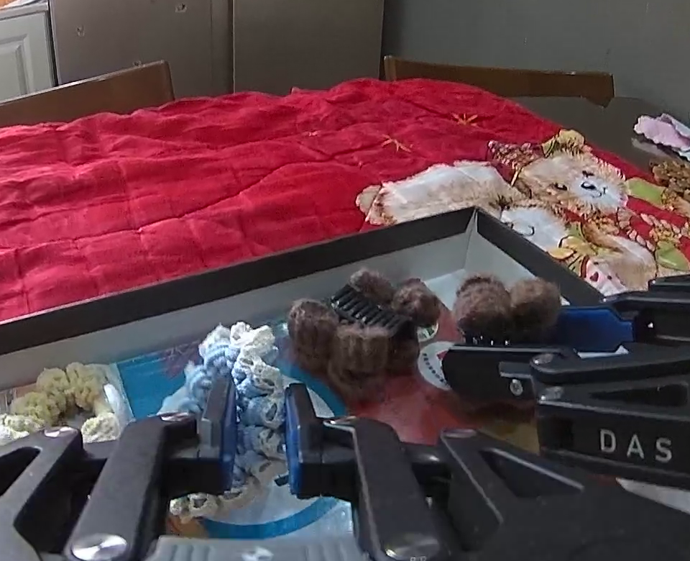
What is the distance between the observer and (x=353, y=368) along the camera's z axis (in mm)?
199

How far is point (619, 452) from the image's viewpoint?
11.9cm

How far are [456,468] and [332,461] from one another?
0.080 ft

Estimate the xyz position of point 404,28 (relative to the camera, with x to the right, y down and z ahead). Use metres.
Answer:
(0.194, -0.732, 1.447)

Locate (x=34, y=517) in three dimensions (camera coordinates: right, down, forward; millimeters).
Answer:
(-44, 35, 63)

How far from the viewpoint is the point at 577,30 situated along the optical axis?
3.218 feet

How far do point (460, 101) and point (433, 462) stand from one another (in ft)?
1.768

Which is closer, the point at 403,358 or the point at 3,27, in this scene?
the point at 403,358

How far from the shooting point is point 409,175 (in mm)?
402

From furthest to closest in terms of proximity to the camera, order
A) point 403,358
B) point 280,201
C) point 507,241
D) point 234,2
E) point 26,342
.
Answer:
point 234,2
point 280,201
point 507,241
point 403,358
point 26,342

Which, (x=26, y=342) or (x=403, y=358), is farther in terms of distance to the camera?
(x=403, y=358)

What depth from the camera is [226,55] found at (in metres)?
1.253

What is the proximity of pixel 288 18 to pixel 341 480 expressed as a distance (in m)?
1.393

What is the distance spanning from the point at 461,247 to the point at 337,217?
88 millimetres

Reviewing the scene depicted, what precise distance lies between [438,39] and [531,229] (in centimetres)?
117.6

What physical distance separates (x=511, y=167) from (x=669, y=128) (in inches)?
15.89

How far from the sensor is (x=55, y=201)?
326mm

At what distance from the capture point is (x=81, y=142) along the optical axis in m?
0.397

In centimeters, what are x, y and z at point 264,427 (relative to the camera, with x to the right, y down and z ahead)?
(-2.0, 3.8, 13.5)

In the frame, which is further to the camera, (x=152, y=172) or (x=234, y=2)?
(x=234, y=2)

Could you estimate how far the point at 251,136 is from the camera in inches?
17.55

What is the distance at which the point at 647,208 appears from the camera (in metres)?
0.407

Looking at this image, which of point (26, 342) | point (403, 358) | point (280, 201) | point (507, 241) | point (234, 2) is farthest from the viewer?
point (234, 2)
